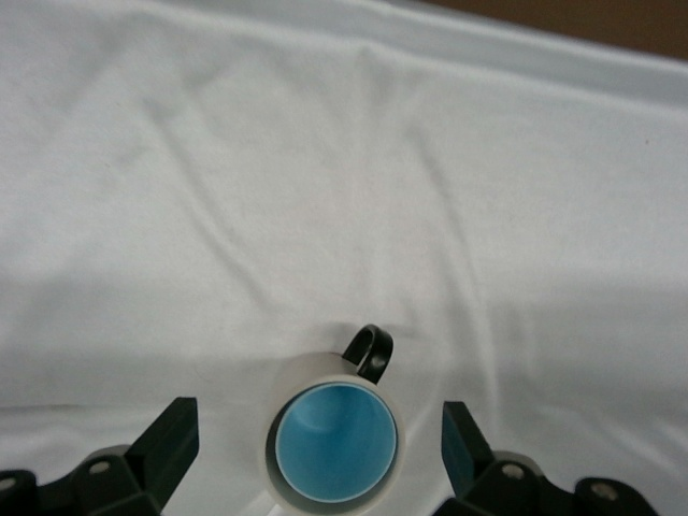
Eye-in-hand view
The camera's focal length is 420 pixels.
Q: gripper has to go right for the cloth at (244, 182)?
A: No
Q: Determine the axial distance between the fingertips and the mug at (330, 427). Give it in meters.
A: 0.140 meters from the fingertips.
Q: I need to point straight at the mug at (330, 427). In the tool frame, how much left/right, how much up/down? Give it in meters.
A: The gripper should go 0.002 meters to the left and 0.073 meters down.
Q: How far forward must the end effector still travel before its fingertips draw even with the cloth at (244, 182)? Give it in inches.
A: Around 6.6 inches to go.
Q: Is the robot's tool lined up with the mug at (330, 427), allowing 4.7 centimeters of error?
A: No
